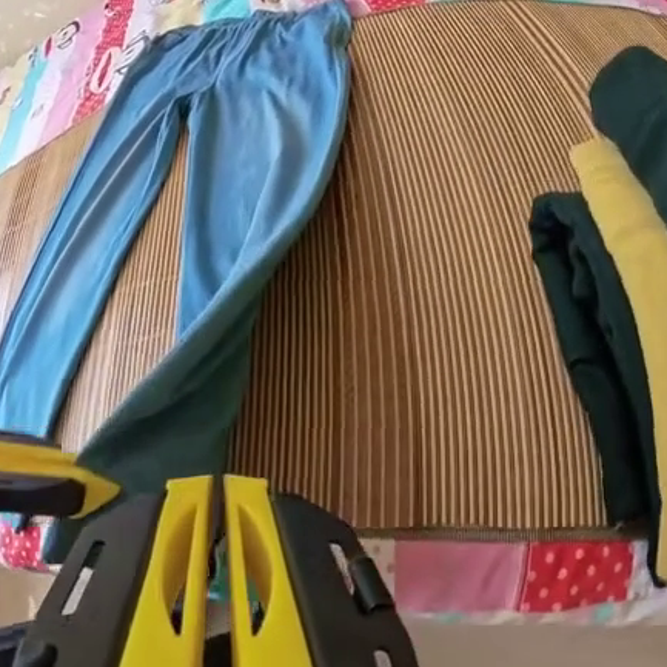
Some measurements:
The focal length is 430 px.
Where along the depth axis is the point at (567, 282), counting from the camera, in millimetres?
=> 400 mm.
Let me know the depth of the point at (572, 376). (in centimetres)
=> 38.2 cm.
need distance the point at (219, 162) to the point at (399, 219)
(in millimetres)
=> 285 mm.
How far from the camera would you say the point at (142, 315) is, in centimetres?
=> 53.9 cm.
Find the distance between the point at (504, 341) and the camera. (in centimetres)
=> 41.7 cm.
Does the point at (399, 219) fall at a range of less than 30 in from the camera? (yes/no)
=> Yes.
